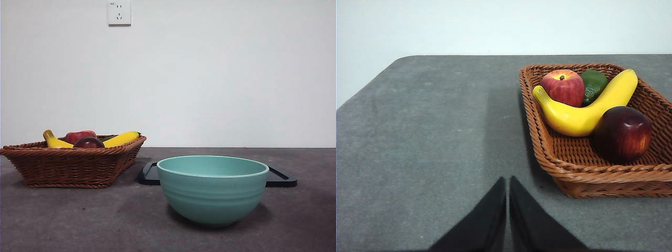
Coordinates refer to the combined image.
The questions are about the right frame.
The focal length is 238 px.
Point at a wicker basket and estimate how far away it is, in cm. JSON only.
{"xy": [583, 170], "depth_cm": 21.0}
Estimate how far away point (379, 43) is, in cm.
66.2
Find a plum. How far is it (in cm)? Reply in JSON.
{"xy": [623, 134], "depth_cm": 26.7}
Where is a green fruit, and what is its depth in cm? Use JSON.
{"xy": [593, 84], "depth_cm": 37.9}
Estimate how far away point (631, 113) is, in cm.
27.4
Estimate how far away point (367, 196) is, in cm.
25.8
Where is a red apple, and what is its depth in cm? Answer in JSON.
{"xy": [562, 87], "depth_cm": 33.7}
